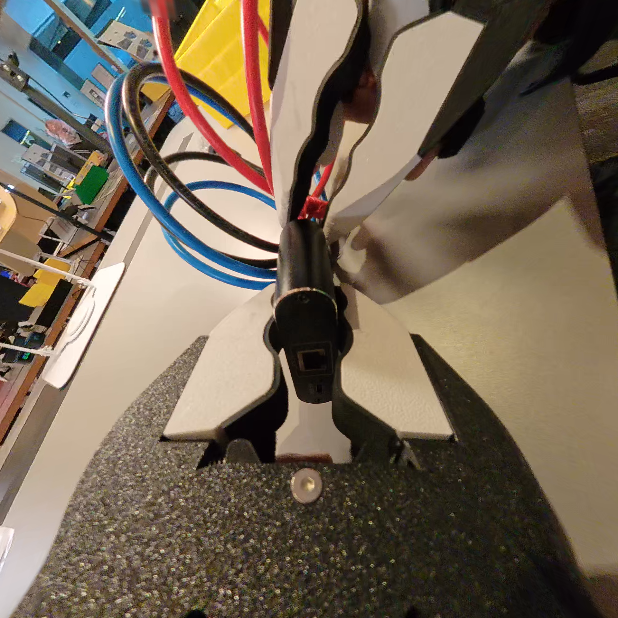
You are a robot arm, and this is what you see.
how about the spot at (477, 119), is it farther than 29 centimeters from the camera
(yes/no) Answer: No
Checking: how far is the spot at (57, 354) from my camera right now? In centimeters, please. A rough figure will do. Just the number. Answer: 47
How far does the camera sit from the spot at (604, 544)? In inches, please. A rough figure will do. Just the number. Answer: 3
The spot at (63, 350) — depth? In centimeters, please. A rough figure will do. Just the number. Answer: 47
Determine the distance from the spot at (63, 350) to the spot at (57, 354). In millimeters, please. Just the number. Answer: 14
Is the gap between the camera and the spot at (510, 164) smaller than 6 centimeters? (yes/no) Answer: No
